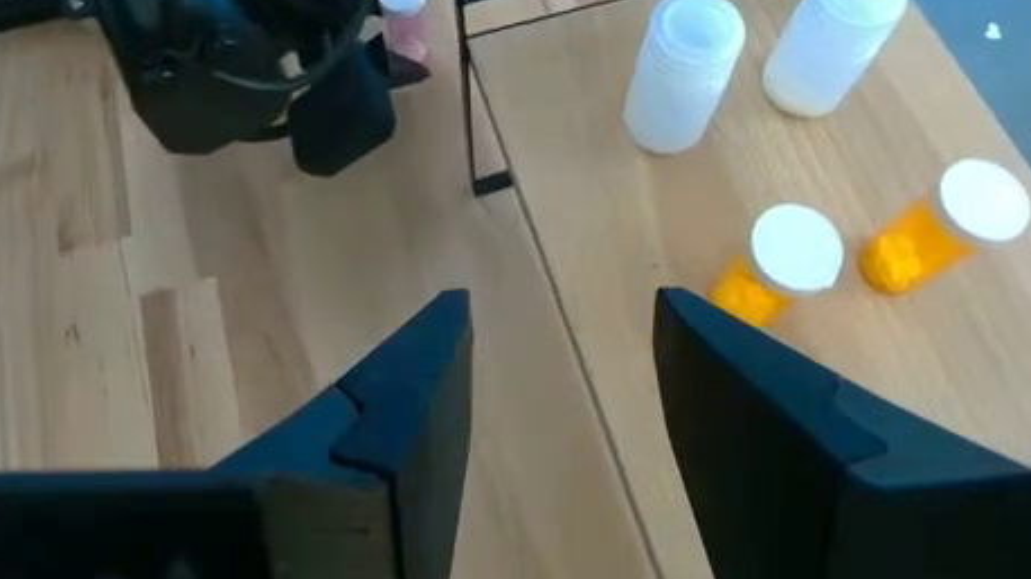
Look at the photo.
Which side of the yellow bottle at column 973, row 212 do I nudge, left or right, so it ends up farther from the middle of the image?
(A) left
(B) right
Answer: (A)
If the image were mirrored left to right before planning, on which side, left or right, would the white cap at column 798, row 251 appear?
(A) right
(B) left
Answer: (B)
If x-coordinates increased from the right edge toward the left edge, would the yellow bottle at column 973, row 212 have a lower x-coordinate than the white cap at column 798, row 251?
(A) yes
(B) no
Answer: (A)
